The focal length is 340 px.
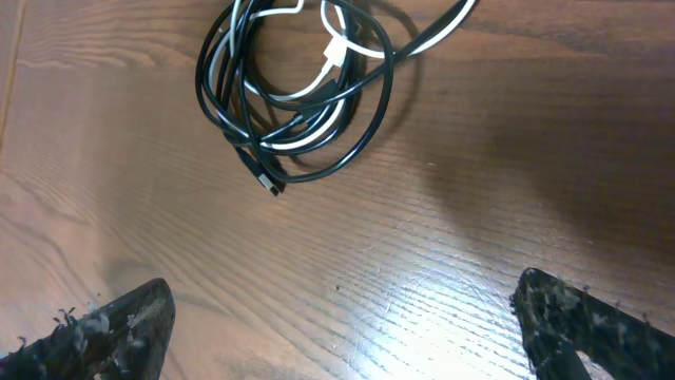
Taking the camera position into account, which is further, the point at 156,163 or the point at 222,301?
the point at 156,163

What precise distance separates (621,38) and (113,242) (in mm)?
416

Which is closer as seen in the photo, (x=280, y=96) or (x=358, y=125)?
(x=358, y=125)

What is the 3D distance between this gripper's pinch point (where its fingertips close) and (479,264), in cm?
8.7

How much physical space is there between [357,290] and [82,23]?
509mm

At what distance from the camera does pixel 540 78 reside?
14.4cm

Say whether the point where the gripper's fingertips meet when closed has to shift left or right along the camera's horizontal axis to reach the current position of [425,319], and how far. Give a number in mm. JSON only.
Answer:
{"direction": "right", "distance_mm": 44}

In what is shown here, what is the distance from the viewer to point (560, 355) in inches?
2.95

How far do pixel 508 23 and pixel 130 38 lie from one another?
375 millimetres

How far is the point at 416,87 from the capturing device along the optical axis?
176 mm

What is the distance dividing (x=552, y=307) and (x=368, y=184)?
119mm

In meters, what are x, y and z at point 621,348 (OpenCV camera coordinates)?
(0.051, 0.028, 0.060)

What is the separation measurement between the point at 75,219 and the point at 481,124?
456 mm

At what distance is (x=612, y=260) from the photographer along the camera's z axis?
0.414 ft

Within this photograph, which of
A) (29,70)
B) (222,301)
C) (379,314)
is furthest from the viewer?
(29,70)

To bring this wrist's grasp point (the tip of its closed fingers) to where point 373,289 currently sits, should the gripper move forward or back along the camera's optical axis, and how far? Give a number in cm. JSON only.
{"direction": "forward", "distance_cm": 8.5}

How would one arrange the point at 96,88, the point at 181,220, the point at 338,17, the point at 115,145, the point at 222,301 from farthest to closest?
the point at 96,88
the point at 115,145
the point at 181,220
the point at 222,301
the point at 338,17

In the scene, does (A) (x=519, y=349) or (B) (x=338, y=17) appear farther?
(B) (x=338, y=17)

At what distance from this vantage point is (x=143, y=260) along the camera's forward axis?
12.25 inches

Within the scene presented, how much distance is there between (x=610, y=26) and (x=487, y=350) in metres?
0.14

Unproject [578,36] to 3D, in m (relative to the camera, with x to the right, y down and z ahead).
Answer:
(0.099, -0.062, 0.138)

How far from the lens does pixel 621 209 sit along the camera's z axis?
4.96 inches

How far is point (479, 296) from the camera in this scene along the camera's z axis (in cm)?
15.1

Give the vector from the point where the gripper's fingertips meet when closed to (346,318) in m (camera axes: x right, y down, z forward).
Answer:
(0.007, 0.037, 0.093)

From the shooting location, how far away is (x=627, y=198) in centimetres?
12.5

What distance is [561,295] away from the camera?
77 mm

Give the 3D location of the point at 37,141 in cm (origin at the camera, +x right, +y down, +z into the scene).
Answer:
(-44.5, -7.0, 50.8)
